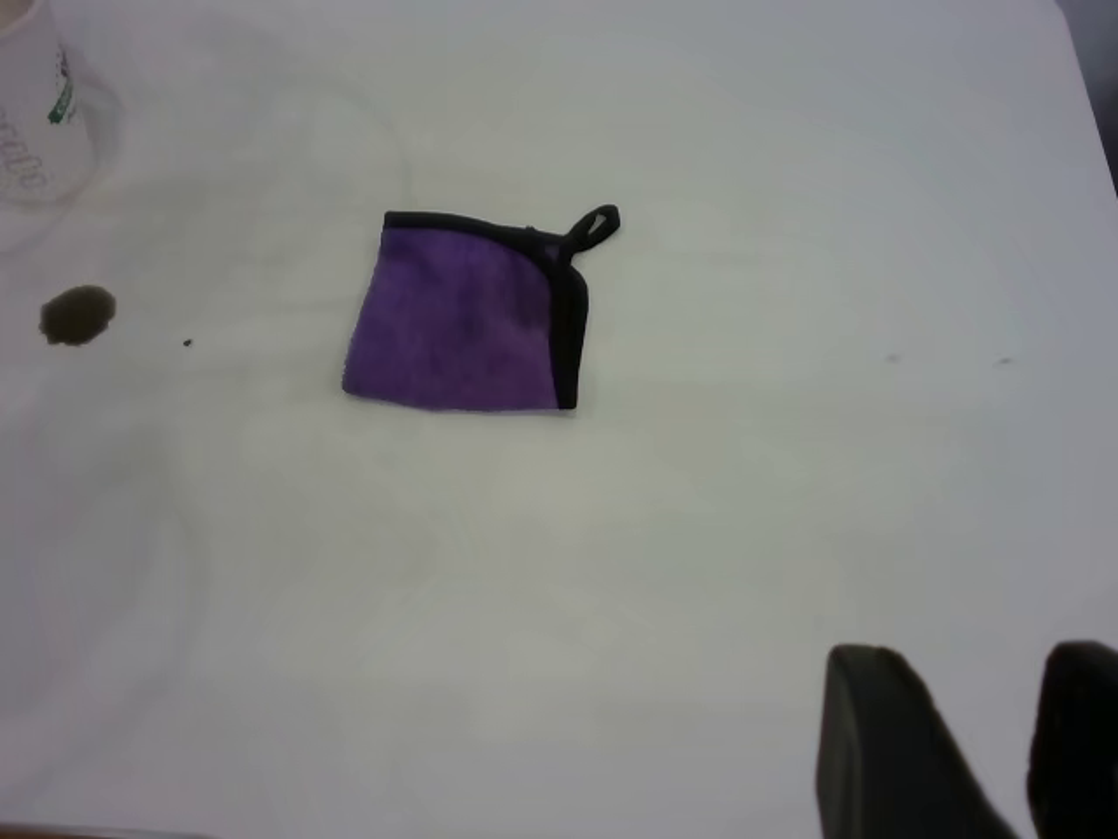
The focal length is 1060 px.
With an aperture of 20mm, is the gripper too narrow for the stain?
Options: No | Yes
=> Yes
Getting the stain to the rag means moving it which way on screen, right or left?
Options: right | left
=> right
